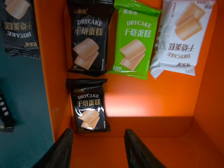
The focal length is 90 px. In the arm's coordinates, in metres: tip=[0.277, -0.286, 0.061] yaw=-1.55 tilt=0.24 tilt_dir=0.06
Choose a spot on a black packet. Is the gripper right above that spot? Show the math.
Black packet: at (88, 38)
Where the gripper would land: (99, 116)
Offset right in the picture ≈ -0.011 m
Offset up in the picture ≈ 0.091 m
Picture right, in the arm's axes = (cos(yaw), sin(yaw)) = (cos(-1.55), sin(-1.55)) = (0.021, -1.000)
Picture up, in the arm's axes = (-sin(yaw), cos(yaw)) = (1.000, 0.021)
Move = offset right × picture right + offset up × picture up = -0.011 × (0.021, -1.000) + 0.091 × (1.000, 0.021) = (0.091, 0.013) m
Goal = tip + move = (0.277, -0.286) + (0.091, 0.013) = (0.368, -0.273) m
Length of the move = √(0.091² + 0.013²) = 0.092 m
Lined up (within 0.02 m)? 0.092 ≥ 0.02, so no
